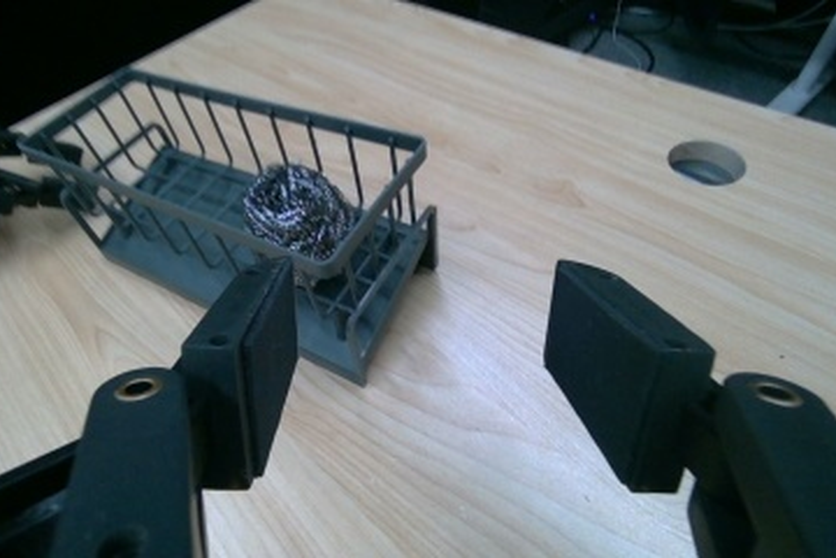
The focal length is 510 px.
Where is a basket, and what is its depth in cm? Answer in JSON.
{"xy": [186, 182], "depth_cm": 36.2}
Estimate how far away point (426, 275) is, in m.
0.326
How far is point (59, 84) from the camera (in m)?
0.761
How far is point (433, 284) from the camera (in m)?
0.321
